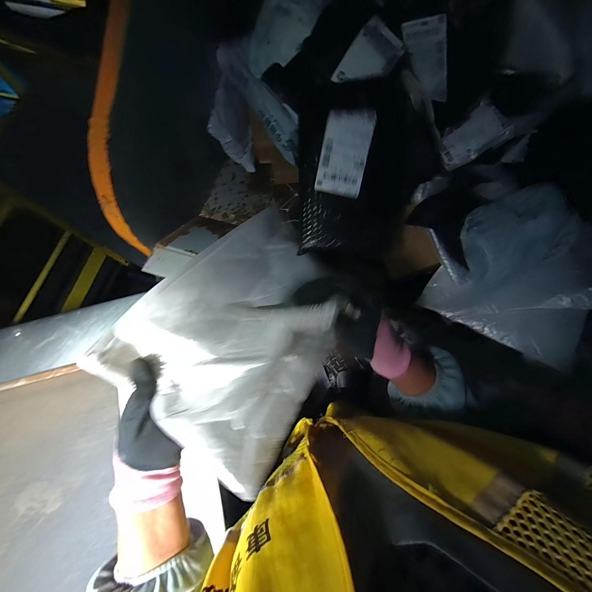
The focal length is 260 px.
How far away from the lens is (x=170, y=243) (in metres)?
0.59

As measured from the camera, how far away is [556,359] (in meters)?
0.41

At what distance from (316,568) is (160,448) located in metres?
0.18

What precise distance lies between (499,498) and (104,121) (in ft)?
2.13

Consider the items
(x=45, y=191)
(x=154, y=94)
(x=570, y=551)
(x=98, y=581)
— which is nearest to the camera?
(x=570, y=551)

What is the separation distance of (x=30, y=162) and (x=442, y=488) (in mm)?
1685

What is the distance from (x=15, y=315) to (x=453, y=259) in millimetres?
1564

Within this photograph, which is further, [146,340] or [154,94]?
[154,94]

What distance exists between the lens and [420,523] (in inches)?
7.24

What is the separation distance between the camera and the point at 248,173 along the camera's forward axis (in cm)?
76.9

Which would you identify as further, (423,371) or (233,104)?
(233,104)

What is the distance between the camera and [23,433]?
49.7 cm

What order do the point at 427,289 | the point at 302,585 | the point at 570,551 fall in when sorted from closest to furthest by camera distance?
the point at 570,551, the point at 302,585, the point at 427,289

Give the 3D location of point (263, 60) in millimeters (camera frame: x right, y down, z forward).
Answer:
(-70, -505, 549)

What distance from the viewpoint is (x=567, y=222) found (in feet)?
1.23

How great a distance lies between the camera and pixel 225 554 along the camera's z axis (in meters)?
0.25

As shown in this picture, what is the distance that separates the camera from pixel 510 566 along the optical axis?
0.15 meters

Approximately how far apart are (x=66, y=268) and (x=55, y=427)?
108.1 centimetres

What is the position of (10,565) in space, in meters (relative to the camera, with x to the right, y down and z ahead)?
(-0.481, 0.455, 0.432)

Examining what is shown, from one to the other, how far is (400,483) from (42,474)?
633 mm

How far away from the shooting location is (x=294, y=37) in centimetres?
49.3

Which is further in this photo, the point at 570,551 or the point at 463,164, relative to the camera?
the point at 463,164

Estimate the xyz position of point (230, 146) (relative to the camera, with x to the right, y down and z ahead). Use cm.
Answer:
(-17.4, -40.0, 68.4)
